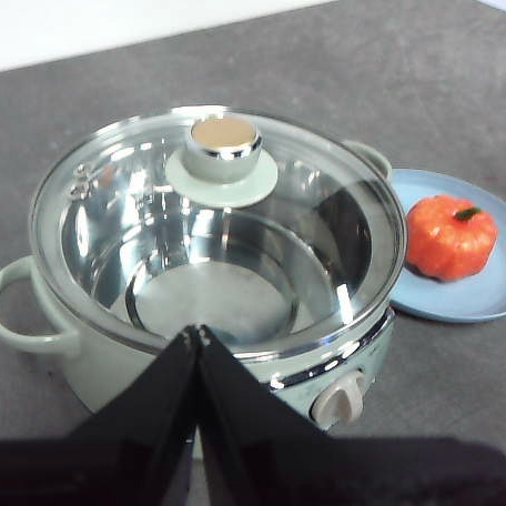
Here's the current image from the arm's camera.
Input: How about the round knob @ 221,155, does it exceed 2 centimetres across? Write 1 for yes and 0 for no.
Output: 1
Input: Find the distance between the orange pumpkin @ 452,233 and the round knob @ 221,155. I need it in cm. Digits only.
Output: 25.7
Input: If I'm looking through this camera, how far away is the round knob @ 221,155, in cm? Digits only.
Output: 28.3
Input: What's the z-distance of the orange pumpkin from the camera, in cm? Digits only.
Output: 43.3
